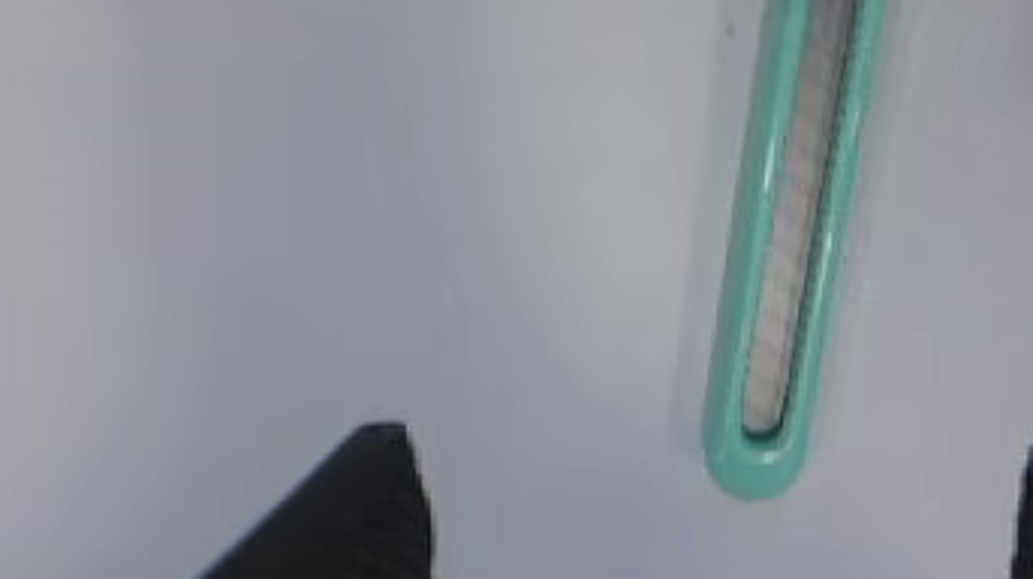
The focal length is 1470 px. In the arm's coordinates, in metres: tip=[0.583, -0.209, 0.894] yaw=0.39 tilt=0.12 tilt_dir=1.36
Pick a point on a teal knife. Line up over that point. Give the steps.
Teal knife: pixel (802, 119)
Going straight down, the gripper lands at: (657, 108)
Gap right in the image ≈ 0.021 m
Gap up in the image ≈ -0.001 m
Image right, in the arm's axes = (cos(yaw), sin(yaw)) = (cos(0.39), sin(0.39)) = (0.925, 0.380)
Image up, in the arm's axes = (-sin(yaw), cos(yaw)) = (-0.380, 0.925)
Move = gap right · image right + gap up · image up = 0.021 · (0.925, 0.380) + (-0.001) · (-0.380, 0.925) = (0.020, 0.007) m
New position = tip + move = (0.583, -0.209) + (0.020, 0.007) = (0.603, -0.202) m
Length of the move = √(0.020² + 0.007²) = 0.021 m
Lined up already (within 0.02 m)? 0.021 ≥ 0.02, so no
